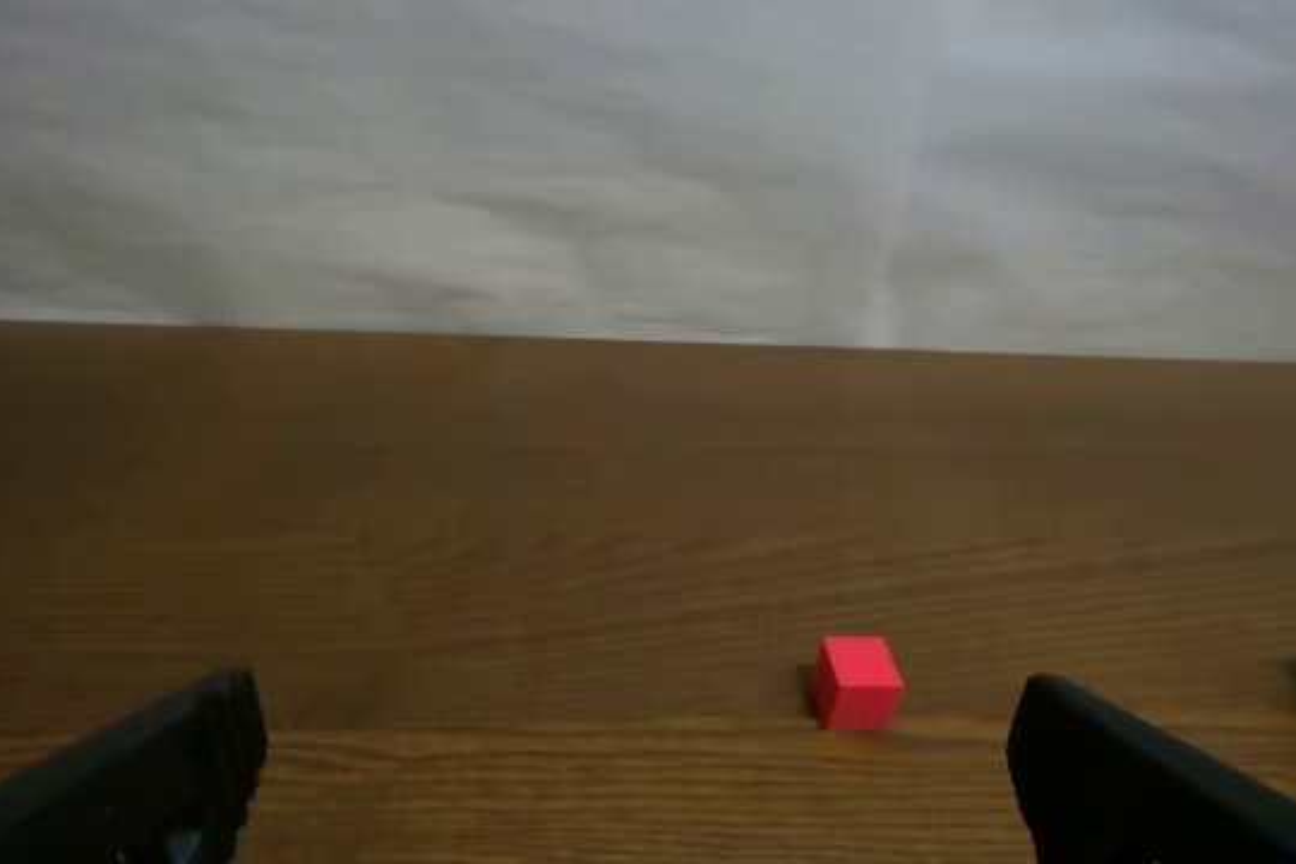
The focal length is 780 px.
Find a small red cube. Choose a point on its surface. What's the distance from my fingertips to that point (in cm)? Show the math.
Where the fingertips would meet: pixel (628, 722), depth: about 9.6 cm
Small red cube: pixel (860, 685), depth: about 30.6 cm
Forward = object depth - fingertip depth = 30.6 - 9.6 = 21.0 cm
Right of the fingertips: about 9.2 cm
Down from the fingertips: about 6.3 cm
Distance = sqrt(forward^2 + right^2 + down^2) = sqrt(21.0^2 + 9.2^2 + 6.3^2) = 23.8 cm
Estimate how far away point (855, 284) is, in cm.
64.3
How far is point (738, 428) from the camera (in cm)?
53.0
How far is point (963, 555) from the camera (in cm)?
42.3
